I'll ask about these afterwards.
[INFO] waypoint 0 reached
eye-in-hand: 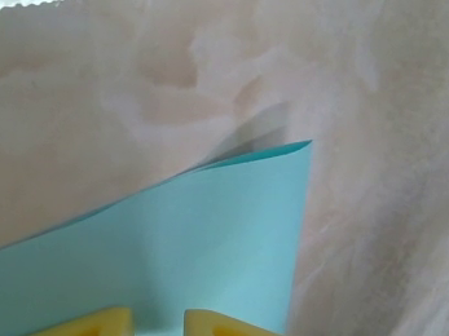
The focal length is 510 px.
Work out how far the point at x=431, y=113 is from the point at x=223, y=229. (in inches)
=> The distance is about 4.0 in.
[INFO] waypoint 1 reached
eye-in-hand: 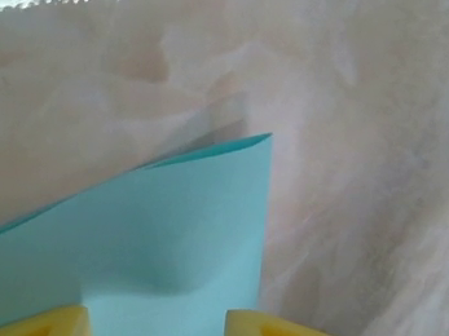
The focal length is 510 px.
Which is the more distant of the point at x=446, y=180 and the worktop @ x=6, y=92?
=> Farther: the point at x=446, y=180
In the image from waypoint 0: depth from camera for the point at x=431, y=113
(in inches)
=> The camera is 6.9 in from the point at x=431, y=113.
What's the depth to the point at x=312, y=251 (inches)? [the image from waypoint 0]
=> Its depth is about 5.5 in.
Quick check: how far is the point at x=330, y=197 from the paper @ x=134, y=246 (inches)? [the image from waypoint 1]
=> 2.9 in or so.
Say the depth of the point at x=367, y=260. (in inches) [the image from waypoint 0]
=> 6.8 in from the camera.
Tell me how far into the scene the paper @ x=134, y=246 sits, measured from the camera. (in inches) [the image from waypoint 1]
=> About 3.7 in from the camera.
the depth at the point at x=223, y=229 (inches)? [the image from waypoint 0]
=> Close to 4.1 in.
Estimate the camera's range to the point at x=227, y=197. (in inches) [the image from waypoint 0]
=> 4.0 in, roughly.
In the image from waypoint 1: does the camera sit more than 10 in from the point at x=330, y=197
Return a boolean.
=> False
